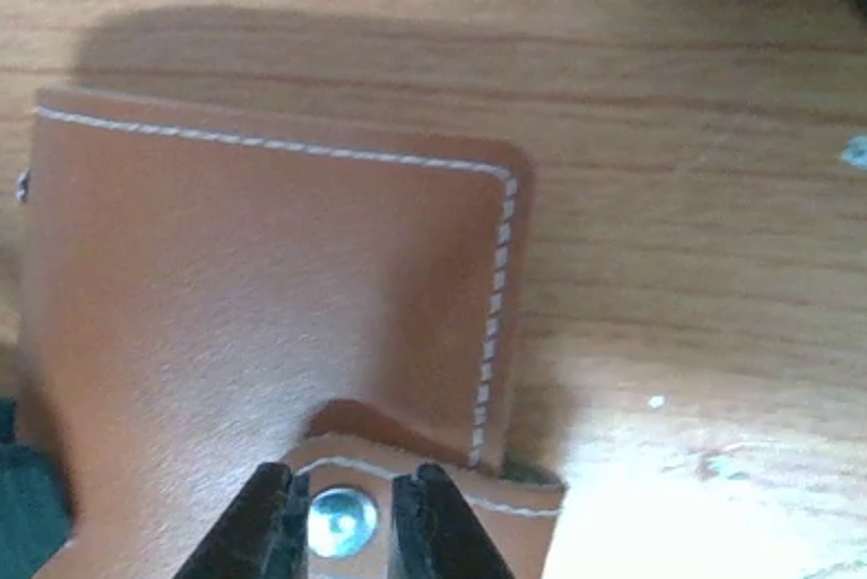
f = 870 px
| the silver stud at (342, 518) along-axis offset from the fingertips | 1.7 cm. |
| lateral move to align with the silver stud at (342, 518) | Left by 0.2 cm. |
| wrist cam up-down from the gripper axis to the brown card holder at (254, 287) | Up by 0.6 cm. |
| forward fingertip travel left to the brown card holder at (254, 287) | 3.4 cm. |
| sideways alignment to the brown card holder at (254, 287) | Left by 1.5 cm. |
